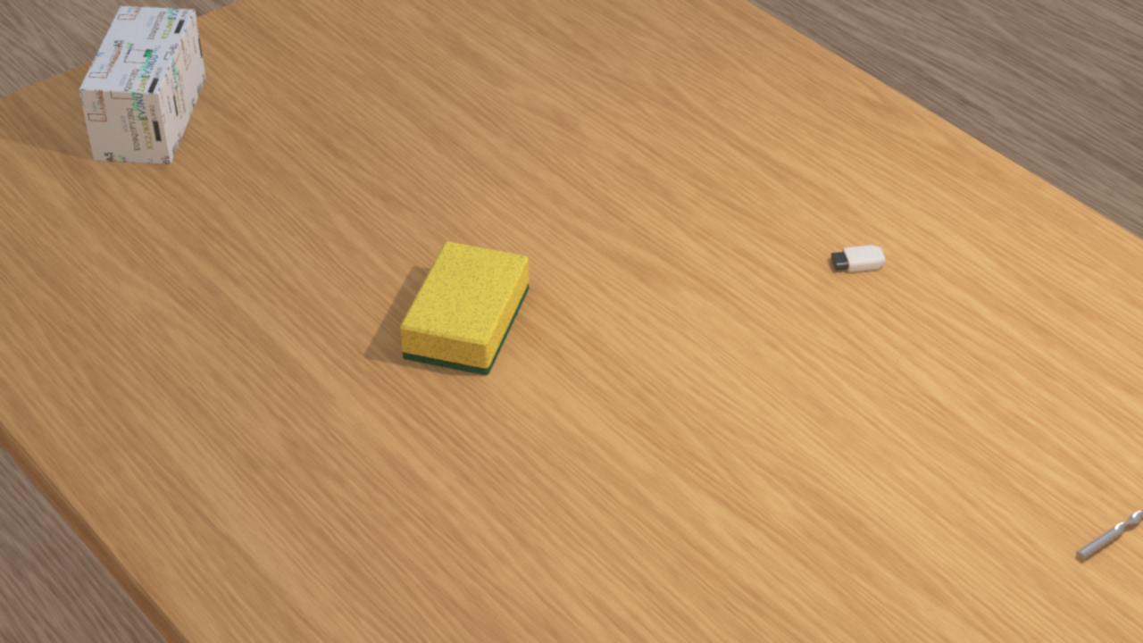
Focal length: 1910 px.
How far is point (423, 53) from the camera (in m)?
1.686
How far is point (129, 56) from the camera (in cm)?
155.7
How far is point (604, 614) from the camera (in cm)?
121.3
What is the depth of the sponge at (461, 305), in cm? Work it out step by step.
Real size ~ 7.2 cm
Edge pixels: (420, 286), (509, 328)
Size in pixels = sqrt((509 - 420)**2 + (328 - 286)**2) = 98 px
Distance from the camera = focal length * real size / size in pixels = 1910 * 7.2 / 98 = 140.3 cm
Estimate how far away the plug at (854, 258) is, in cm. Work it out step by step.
Real size ~ 3.9 cm
Edge pixels: (833, 261), (883, 256)
Size in pixels = sqrt((883 - 833)**2 + (261 - 256)**2) = 50 px
Distance from the camera = focal length * real size / size in pixels = 1910 * 3.9 / 50 = 149.0 cm
